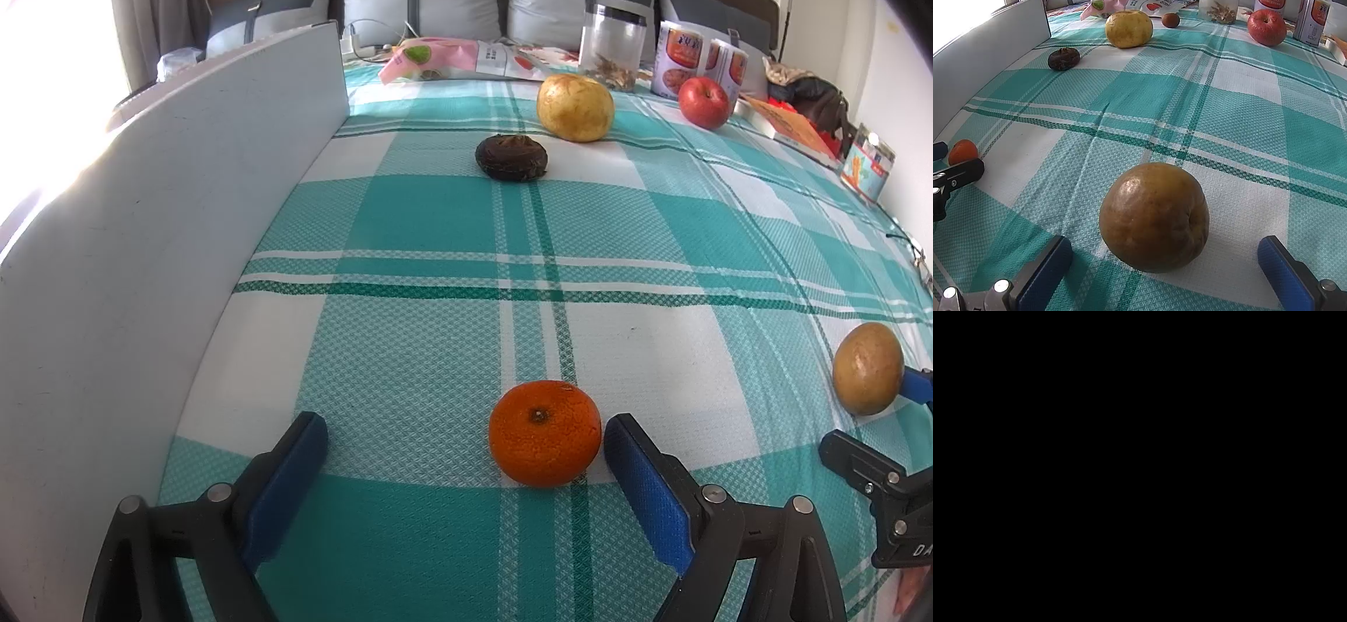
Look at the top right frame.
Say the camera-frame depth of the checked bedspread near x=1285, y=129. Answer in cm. 16 centimeters.
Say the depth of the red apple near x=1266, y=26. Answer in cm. 25 centimeters.
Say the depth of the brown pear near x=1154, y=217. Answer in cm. 7 centimeters.
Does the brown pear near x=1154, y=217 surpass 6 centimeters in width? Nope.
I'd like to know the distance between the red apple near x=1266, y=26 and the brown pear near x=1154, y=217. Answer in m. 0.34 meters.
